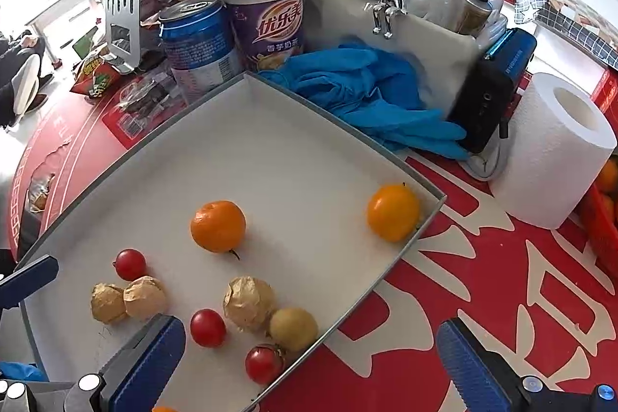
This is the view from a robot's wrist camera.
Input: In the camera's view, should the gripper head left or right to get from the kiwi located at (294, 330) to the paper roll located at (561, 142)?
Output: right
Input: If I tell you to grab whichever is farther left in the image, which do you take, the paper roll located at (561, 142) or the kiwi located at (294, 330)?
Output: the kiwi
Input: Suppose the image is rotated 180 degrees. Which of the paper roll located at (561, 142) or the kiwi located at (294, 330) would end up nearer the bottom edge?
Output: the paper roll
